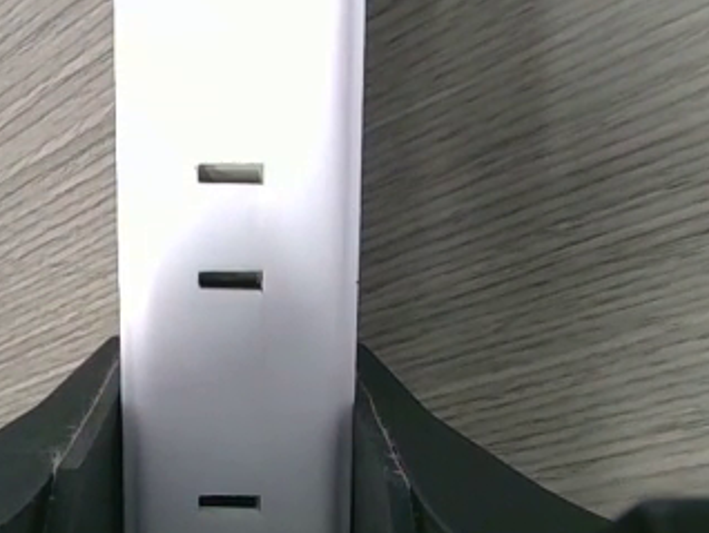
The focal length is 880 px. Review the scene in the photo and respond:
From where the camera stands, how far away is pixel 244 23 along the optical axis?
0.333 ft

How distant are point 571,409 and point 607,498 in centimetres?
1.7

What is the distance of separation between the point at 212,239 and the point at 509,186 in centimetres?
7.3

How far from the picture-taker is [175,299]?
10.5cm

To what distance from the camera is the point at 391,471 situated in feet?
0.303

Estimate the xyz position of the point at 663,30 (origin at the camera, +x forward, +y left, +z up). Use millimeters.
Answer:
(146, -49, 38)

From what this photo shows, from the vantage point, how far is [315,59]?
0.338ft

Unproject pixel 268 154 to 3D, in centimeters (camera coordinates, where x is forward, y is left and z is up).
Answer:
(10.4, 1.0, 1.3)

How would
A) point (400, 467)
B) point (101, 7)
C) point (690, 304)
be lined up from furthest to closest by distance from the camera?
point (101, 7) → point (690, 304) → point (400, 467)

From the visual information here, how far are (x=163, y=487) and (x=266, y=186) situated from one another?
0.040 metres

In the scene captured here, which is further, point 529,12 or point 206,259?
point 529,12

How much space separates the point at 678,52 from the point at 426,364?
0.071 m

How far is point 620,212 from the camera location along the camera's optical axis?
15.3cm

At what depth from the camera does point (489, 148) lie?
16.2cm

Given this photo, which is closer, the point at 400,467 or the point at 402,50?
the point at 400,467

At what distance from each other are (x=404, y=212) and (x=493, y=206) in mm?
18

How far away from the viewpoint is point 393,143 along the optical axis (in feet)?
0.559

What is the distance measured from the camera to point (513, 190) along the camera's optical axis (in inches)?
6.33

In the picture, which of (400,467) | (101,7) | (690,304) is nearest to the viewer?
(400,467)

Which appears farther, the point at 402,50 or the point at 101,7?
the point at 101,7

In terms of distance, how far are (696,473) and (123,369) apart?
0.328 ft

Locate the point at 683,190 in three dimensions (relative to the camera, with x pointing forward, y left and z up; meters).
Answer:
(0.148, -0.053, 0.012)

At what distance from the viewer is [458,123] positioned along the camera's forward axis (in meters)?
0.164
